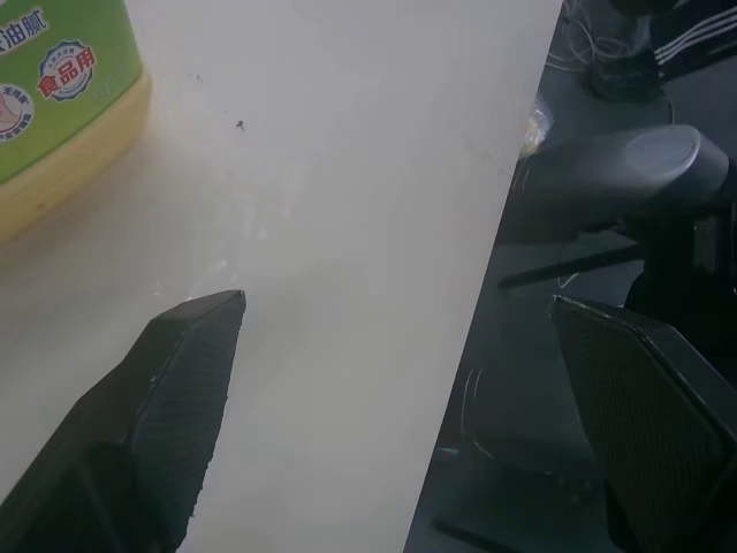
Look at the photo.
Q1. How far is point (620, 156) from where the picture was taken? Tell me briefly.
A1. The photo places point (620, 156) at a depth of 43.2 cm.

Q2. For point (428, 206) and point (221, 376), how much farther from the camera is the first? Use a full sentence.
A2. The depth gap between point (221, 376) and the farther point (428, 206) is 18.7 cm.

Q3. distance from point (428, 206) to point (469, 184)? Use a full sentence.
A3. The vector from point (428, 206) to point (469, 184) has a length of 3.5 cm.

